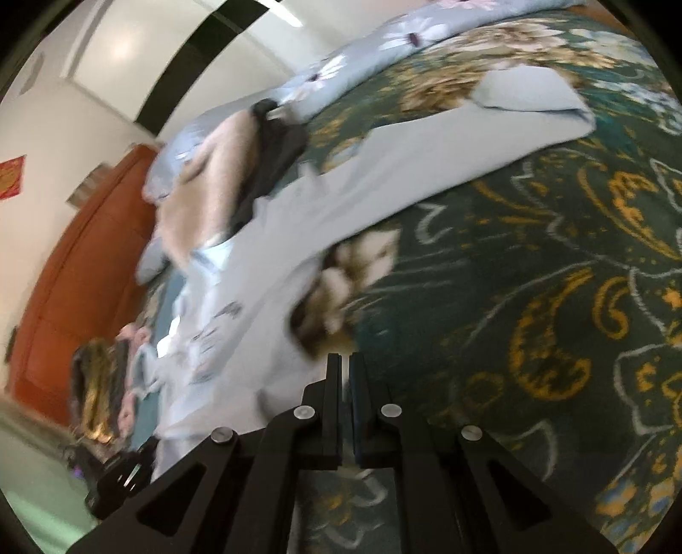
Is point (x=307, y=244) more remote from the camera than point (x=402, y=379)? Answer yes or no. Answer: yes
Which of point (x=345, y=280) and point (x=191, y=171) is at the front, depth-wise? Answer: point (x=345, y=280)
From the camera, how far is point (x=252, y=131)? Answer: 39.5 centimeters
Which of the two, point (x=496, y=362) or point (x=359, y=208), is further from the camera? Answer: point (x=359, y=208)
